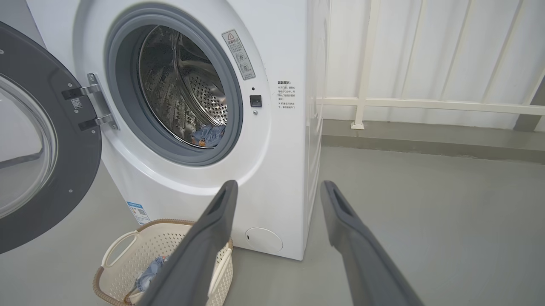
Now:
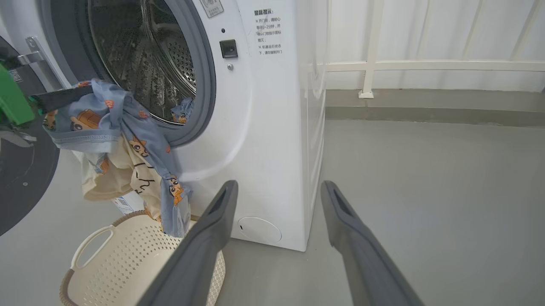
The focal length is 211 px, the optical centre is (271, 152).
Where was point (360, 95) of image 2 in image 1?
[352, 126]
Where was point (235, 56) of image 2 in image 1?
[259, 106]
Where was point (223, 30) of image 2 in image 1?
[253, 88]
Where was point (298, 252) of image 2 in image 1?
[296, 261]
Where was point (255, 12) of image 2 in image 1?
[278, 82]
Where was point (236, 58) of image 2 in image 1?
[261, 107]
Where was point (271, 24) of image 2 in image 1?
[288, 90]
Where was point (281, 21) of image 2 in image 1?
[295, 89]
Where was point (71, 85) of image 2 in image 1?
[119, 111]
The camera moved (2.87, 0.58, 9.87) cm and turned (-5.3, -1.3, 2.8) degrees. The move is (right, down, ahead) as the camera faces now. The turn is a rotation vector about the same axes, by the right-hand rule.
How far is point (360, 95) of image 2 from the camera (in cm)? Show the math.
Match in image 1: (352, 126)
Lens distortion: small
Without the rotation = (352, 126) rotated by (5.3, 1.3, -2.8) degrees = (357, 101)
Parallax in y = 101 − 95 = 6 px, too small to triangulate
Depth ≈ 93.2 cm
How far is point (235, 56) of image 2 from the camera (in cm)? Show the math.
Match in image 1: (259, 106)
Lens distortion: small
Without the rotation = (259, 106) rotated by (5.3, 1.3, -2.8) degrees = (261, 86)
Parallax in y = 86 − 56 = 30 px
Pixels from centre = 86 − 152 = -66 px
Depth = (focal length × move down − pixels from centre × move ahead) / parallax = (211 × 0.58 − (-66) × 9.87) / 30 = (122.38 − (-651.42)) / 30 = 773.8 / 30 = 25.8 cm
